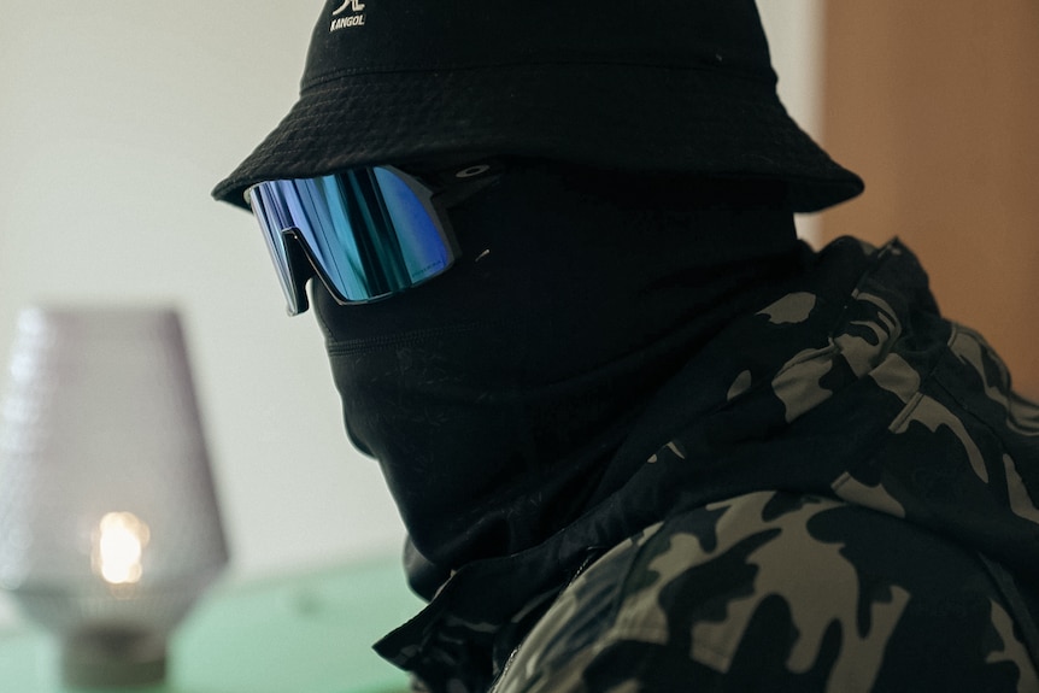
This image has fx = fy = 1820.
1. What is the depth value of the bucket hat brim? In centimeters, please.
79.1
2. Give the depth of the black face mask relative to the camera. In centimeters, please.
83.0
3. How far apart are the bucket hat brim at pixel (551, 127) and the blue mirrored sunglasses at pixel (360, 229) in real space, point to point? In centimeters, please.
10.3
